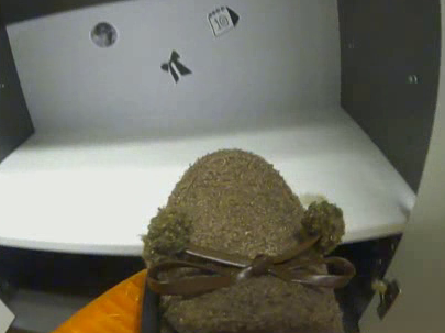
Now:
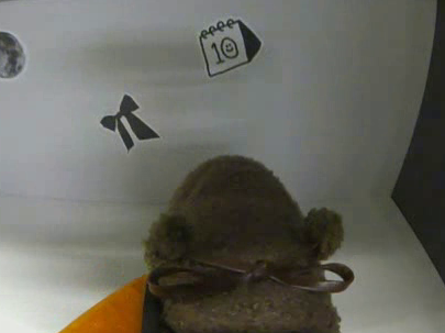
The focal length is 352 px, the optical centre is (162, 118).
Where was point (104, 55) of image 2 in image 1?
[160, 31]
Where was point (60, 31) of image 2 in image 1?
[136, 20]
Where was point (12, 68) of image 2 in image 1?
[109, 41]
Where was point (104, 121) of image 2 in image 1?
[162, 66]
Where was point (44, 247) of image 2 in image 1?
[132, 139]
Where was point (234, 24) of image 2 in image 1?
[224, 8]
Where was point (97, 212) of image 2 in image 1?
[160, 123]
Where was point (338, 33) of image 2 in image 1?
[280, 8]
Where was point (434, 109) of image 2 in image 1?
[344, 41]
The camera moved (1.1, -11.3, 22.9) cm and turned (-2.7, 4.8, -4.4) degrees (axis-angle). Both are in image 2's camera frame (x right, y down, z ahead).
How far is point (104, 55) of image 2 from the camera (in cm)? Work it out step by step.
Same point in image 1: (160, 31)
Lens distortion: too large to triangulate
Depth ≈ 25.2 cm
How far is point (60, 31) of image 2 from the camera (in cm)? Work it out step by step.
Same point in image 1: (136, 20)
Lens distortion: too large to triangulate
Depth ≈ 24.5 cm
